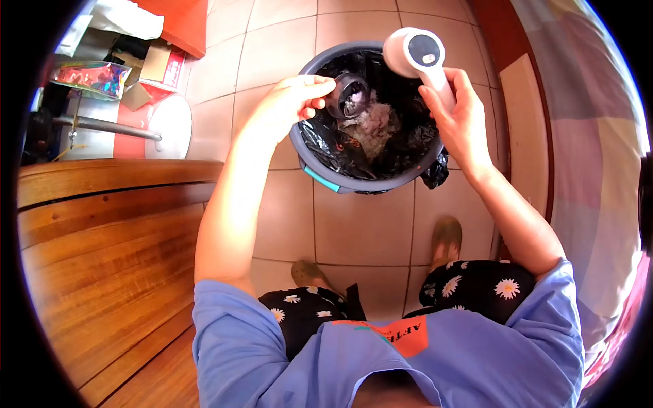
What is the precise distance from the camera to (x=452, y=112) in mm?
216

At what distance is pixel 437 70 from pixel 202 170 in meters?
0.556

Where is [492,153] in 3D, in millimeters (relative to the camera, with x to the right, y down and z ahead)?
(508, -162, 535)

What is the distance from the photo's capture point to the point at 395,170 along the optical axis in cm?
33.3

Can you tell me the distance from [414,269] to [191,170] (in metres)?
0.720

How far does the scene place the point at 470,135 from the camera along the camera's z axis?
19.3 cm

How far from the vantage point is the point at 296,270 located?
62.7 cm

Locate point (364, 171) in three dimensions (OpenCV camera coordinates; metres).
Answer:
(0.045, -0.052, 0.348)

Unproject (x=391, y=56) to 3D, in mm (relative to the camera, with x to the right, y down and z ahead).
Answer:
(71, -194, 222)

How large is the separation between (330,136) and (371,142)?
104 millimetres

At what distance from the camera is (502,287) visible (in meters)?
0.184

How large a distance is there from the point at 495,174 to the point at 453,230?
39.4 cm

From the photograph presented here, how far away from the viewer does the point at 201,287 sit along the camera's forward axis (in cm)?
21.5

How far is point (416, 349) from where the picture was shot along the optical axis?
0.674ft

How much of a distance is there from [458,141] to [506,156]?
54.2 centimetres

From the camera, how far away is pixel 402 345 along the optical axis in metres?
0.232

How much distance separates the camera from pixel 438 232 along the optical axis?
0.562 m

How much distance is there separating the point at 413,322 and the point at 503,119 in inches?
26.39
